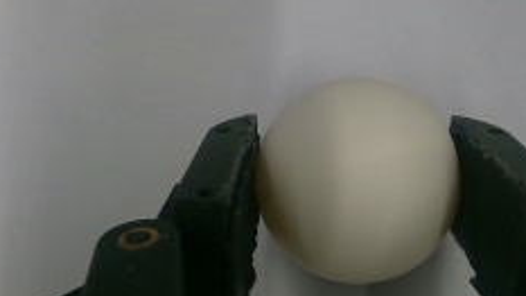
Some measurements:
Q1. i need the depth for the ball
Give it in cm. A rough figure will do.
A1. 7 cm.

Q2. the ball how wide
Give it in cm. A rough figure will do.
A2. 3 cm.

